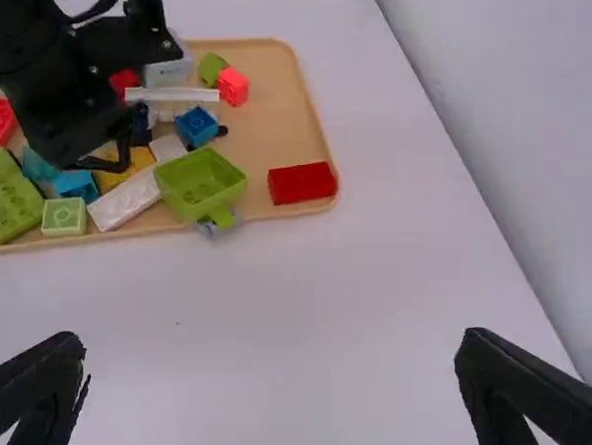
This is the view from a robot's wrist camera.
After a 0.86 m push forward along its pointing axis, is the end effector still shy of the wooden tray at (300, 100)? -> no
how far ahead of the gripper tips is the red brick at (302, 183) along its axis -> 0.299 m
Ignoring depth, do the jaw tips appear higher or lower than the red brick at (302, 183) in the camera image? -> lower
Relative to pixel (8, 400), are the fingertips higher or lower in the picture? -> higher
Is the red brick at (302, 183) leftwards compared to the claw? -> no
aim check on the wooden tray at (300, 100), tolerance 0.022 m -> no
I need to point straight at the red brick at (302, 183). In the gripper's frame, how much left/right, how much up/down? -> 0.031 m right, 0.080 m down
